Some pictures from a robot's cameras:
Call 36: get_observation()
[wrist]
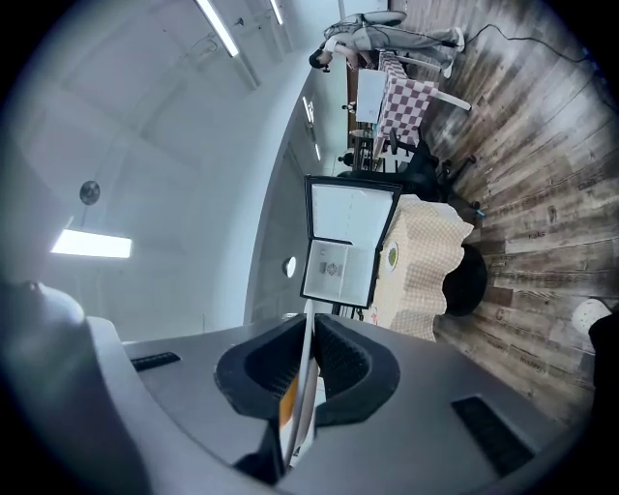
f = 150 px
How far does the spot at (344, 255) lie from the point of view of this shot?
Approximately 1.15 m.
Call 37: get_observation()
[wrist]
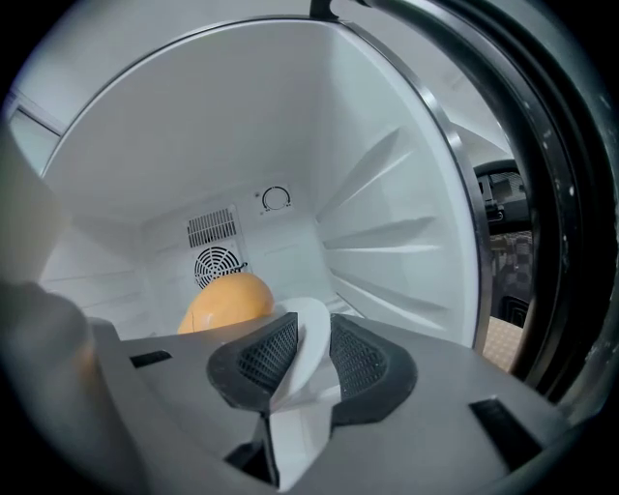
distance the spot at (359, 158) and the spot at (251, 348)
Roughly 0.13 m in a straight line.
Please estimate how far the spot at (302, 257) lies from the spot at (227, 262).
About 0.13 m apart.
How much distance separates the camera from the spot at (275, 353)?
0.08 m or so.
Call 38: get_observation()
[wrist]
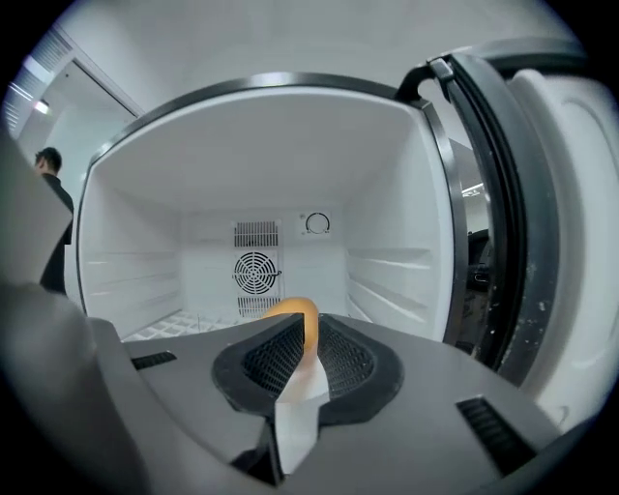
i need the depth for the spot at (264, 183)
Depth: 0.18 m.
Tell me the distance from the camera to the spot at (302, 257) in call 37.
About 0.24 m from the camera.
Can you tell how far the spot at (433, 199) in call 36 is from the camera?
The camera is 0.85 m from the spot at (433, 199) in call 36.
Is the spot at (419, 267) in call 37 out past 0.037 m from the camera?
Yes
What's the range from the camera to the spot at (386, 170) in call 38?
The camera is 0.13 m from the spot at (386, 170) in call 38.
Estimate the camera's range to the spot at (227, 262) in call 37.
That's 0.22 m.
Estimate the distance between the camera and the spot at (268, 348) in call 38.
About 0.07 m from the camera.
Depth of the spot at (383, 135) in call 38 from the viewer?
0.10 m.
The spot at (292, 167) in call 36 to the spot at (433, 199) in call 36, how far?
They're about 4.54 m apart.
